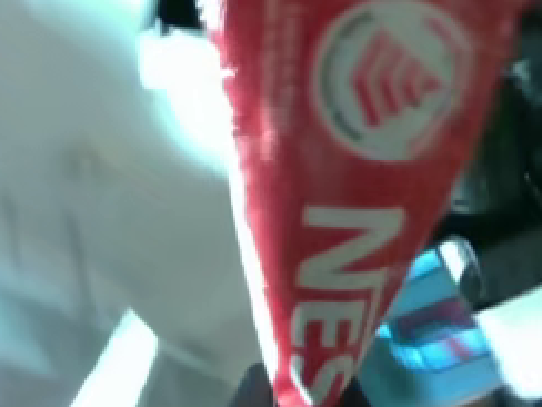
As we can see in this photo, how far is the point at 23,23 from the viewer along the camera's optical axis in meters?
2.388

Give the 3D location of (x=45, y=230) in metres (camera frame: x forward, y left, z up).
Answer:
(2.953, 0.900, -0.100)

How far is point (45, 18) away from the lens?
2416 mm

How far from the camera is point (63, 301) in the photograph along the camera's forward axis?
306.9 cm

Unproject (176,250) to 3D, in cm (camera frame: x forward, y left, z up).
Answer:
(339.6, 43.2, -20.8)

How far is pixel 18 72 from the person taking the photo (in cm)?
249.0

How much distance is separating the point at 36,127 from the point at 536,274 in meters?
2.528

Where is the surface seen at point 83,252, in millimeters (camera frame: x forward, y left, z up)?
(3124, 790, -200)

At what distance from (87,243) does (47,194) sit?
32.9cm

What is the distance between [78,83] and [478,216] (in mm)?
2485

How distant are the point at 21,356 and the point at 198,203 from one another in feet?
3.229

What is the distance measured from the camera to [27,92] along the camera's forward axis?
2.559 meters

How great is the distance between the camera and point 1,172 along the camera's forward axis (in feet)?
8.815

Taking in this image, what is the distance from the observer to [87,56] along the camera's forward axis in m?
2.582

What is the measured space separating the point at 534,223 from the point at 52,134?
2.576 m

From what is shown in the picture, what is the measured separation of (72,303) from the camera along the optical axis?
310.9 centimetres

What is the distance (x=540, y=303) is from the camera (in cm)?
40.7
